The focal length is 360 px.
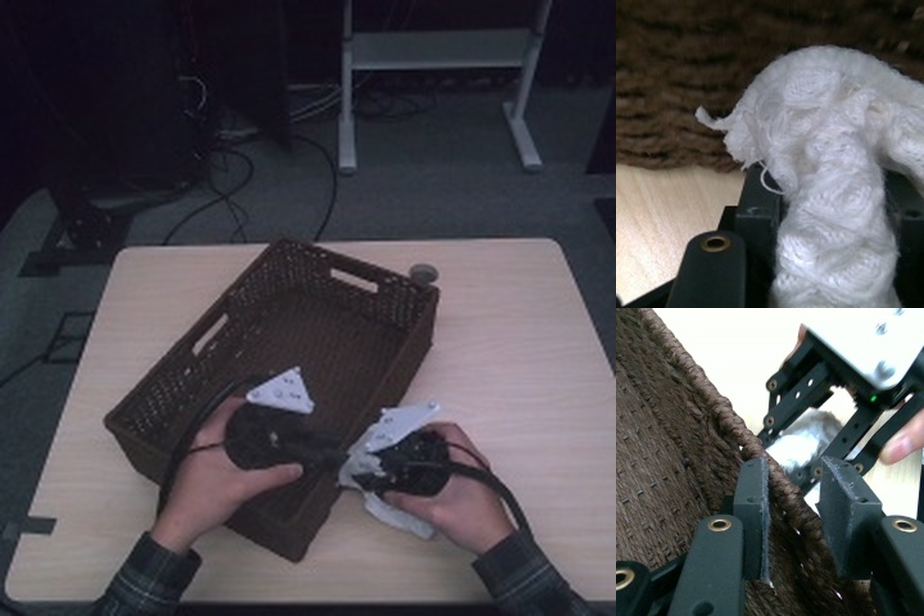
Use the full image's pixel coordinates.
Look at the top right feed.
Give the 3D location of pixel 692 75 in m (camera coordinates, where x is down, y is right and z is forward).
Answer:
(-0.020, -0.019, 0.092)

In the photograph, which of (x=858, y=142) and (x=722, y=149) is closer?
(x=858, y=142)

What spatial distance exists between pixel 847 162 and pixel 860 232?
1.5 cm

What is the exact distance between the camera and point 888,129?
78 millimetres

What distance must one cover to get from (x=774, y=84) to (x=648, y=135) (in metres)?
0.06

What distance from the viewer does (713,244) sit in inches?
2.65

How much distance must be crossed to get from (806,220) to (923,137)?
3.3 centimetres

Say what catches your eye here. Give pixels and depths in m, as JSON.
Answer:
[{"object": "white knitted cloth", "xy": [898, 150], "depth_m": 0.079}]

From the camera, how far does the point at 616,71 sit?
92 mm

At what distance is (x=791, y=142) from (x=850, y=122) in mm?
14

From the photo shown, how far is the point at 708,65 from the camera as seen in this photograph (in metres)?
0.09

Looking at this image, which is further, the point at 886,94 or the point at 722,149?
the point at 722,149

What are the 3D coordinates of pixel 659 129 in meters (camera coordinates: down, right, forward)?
(-0.008, -0.036, 0.117)

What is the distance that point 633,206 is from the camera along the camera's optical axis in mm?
145

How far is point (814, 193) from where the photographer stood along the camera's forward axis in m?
0.07

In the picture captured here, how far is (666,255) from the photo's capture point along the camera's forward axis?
0.14m

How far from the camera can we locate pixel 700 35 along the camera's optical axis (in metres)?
0.08

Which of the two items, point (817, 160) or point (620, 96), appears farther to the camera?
point (620, 96)
